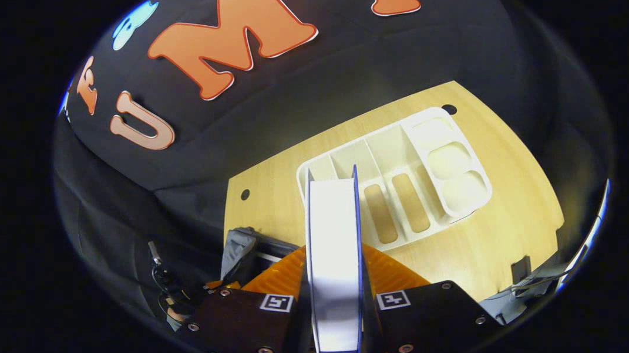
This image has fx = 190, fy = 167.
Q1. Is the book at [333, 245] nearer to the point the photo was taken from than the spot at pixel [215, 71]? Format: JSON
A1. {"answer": true}

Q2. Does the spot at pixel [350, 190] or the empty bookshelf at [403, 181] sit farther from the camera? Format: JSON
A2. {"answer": "empty bookshelf at [403, 181]"}

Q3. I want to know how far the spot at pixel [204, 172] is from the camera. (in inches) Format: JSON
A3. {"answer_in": 30.1}

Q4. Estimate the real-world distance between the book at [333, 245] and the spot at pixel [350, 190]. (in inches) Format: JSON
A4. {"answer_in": 1.7}

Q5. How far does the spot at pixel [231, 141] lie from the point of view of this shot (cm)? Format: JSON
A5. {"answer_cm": 62.7}

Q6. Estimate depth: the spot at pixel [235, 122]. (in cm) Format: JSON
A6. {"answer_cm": 54.5}

